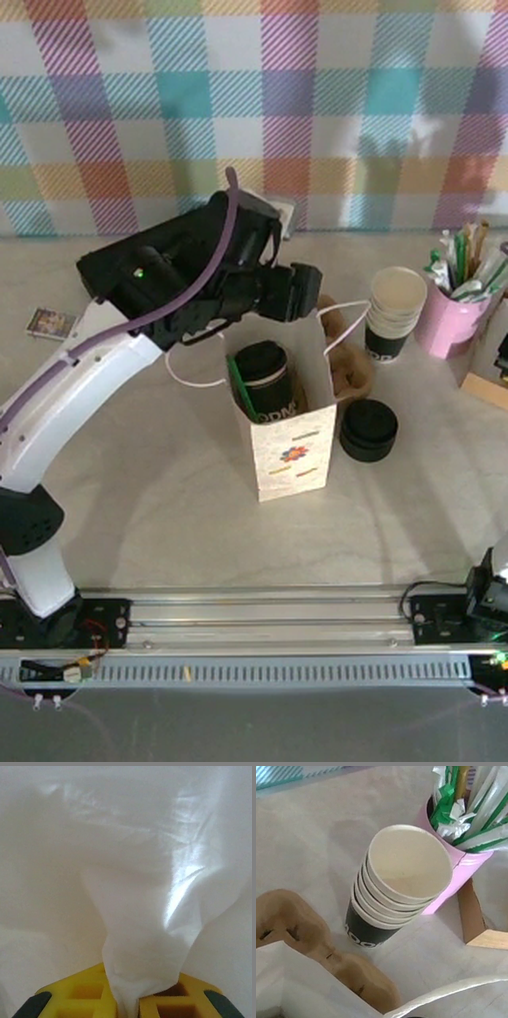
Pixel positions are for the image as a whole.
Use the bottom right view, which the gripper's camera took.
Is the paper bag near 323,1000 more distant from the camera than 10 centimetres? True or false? True
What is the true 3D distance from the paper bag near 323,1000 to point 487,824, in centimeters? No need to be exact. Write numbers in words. Thirty-two centimetres
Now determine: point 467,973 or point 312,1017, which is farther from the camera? Point 467,973
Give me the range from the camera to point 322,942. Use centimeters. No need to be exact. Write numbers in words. Forty centimetres
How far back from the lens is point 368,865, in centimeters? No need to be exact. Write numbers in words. Thirty-four centimetres
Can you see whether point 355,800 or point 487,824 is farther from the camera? Point 355,800
